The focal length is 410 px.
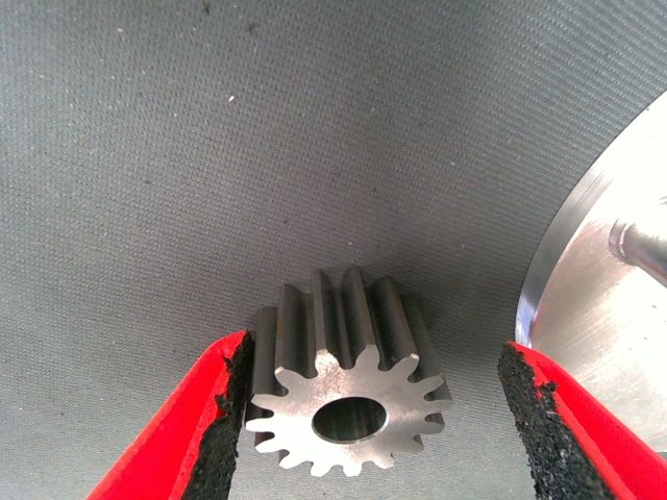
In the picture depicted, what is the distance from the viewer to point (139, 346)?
0.099 metres

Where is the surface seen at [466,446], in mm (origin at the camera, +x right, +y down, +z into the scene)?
(43, 65, 136)

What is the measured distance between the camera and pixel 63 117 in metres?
0.069

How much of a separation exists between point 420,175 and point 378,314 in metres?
0.031

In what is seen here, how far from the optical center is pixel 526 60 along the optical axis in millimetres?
70

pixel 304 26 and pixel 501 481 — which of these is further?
pixel 501 481

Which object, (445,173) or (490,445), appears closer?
(445,173)

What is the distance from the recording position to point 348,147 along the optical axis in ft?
0.250

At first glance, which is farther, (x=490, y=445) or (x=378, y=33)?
(x=490, y=445)

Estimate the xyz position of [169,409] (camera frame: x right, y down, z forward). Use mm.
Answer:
(-29, 27, 69)

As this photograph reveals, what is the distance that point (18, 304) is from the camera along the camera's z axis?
0.089 meters

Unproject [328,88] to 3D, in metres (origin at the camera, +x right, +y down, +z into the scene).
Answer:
(-0.002, -0.029, 0.070)

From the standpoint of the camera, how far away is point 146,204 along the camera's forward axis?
0.079 metres

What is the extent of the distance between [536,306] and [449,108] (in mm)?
53

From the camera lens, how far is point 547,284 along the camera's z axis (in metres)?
0.092

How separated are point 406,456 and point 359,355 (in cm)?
8.1

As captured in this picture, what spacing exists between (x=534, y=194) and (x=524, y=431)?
0.167 feet

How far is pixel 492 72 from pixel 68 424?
137 millimetres

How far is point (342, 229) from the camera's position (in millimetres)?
86

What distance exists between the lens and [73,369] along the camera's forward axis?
0.331 ft

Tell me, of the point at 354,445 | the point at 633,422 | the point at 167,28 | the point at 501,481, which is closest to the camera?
the point at 167,28

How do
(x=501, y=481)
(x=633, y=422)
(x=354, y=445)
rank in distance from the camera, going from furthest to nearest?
1. (x=501, y=481)
2. (x=633, y=422)
3. (x=354, y=445)

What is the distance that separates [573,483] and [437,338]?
0.147 ft
